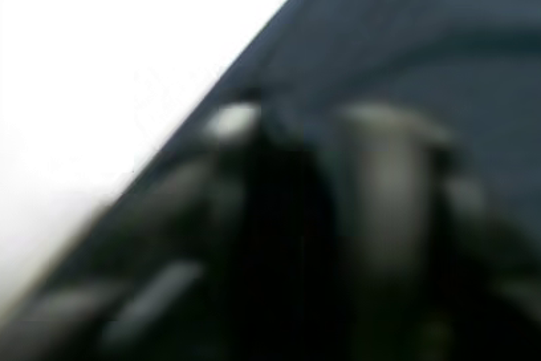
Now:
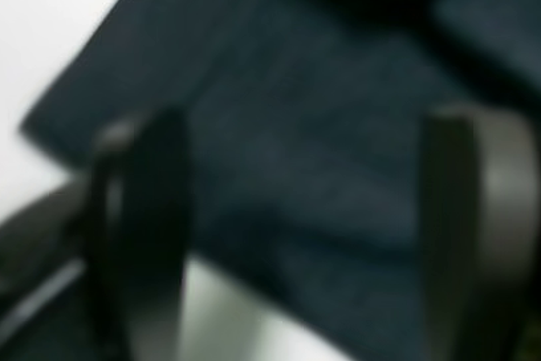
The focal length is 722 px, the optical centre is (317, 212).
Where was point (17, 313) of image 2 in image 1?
on the gripper
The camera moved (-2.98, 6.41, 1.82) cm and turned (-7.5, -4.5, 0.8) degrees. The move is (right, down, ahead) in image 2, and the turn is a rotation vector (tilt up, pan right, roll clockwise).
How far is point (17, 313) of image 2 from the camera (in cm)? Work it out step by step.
In image 1: it moves with the camera, so can't triangulate
Depth ≈ 7.6 cm
